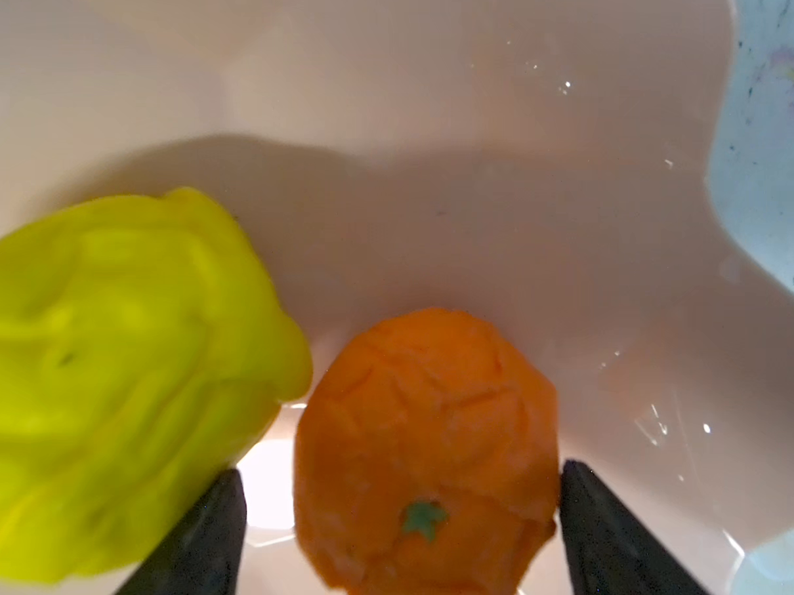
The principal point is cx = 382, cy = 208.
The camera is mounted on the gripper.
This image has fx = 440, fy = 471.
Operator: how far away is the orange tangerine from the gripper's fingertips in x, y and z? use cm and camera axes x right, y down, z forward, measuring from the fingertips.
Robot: (0.6, -1.6, -0.8)
